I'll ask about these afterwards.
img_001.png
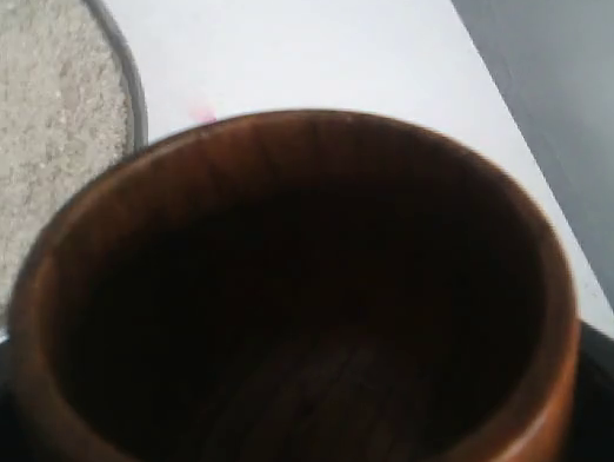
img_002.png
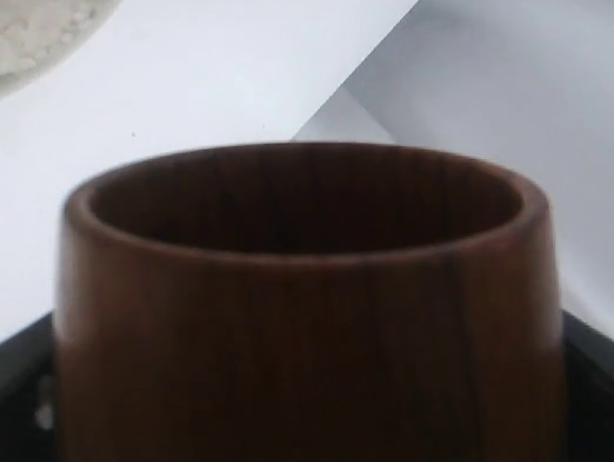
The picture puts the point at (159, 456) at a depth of 71 mm.
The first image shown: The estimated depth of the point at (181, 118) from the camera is 357 mm.
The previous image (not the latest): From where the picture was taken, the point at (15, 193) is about 273 mm away.
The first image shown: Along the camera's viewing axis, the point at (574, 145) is 656 mm out.
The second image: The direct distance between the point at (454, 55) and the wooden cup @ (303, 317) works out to 551 mm.
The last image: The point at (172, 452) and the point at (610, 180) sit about 527 mm from each other.
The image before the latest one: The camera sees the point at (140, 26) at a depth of 349 mm.
